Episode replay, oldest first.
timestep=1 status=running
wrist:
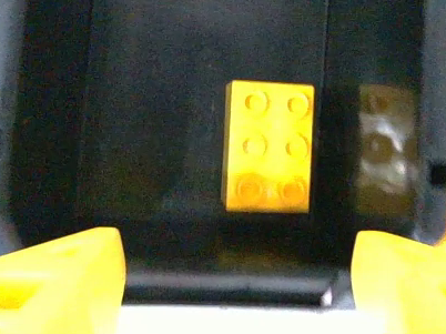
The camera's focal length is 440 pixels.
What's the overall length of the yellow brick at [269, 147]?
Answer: It's about 1.9 inches long.
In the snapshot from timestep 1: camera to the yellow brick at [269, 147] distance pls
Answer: The yellow brick at [269, 147] sits about 6.5 inches away.
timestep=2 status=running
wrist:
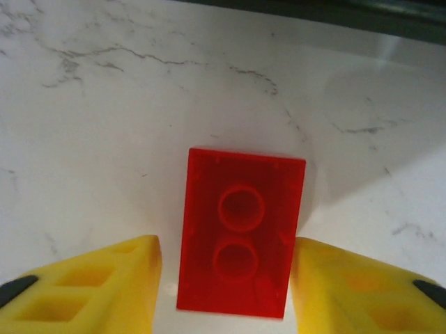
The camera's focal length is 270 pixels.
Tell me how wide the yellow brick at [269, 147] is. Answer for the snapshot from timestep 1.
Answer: Something like 1.3 inches.
